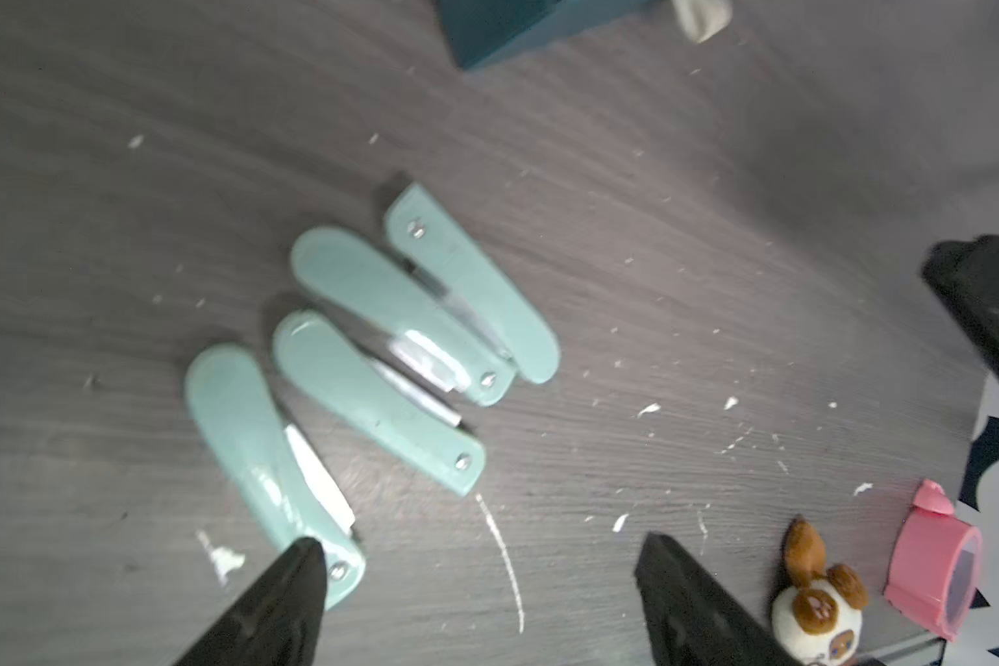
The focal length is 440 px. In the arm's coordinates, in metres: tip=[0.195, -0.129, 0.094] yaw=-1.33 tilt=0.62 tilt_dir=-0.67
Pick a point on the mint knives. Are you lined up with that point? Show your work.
Mint knives: pixel (366, 293)
Where the gripper would land if it went straight down: (373, 445)
Offset right in the image: about -0.002 m
Offset up in the image: about 0.052 m
Image right, in the arm's axes = (cos(yaw), sin(yaw)) = (cos(-1.33), sin(-1.33)) = (0.238, -0.971)
Image up, in the arm's axes = (-sin(yaw), cos(yaw)) = (0.971, 0.238)
Move = offset right * image right + offset up * image up = -0.002 * (0.238, -0.971) + 0.052 * (0.971, 0.238) = (0.050, 0.014) m
Target = tip + move = (0.195, -0.129) + (0.050, 0.014) = (0.245, -0.115) m
Distance to move = sqrt(0.050^2 + 0.014^2) = 0.052 m
Lined up (within 0.02 m)? 0.052 >= 0.02, so no
